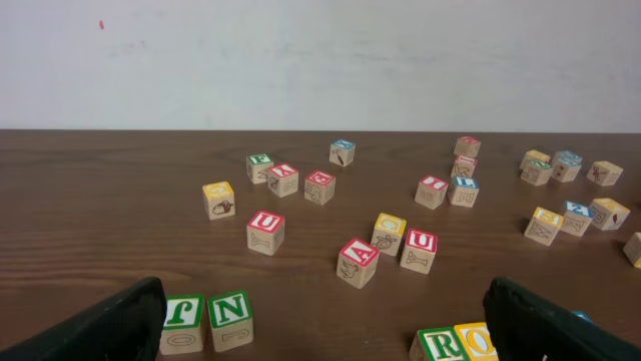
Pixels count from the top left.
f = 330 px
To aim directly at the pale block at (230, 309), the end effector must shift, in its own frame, down.
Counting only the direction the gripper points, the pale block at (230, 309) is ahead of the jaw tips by 10.6 centimeters.
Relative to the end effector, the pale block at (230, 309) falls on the left.
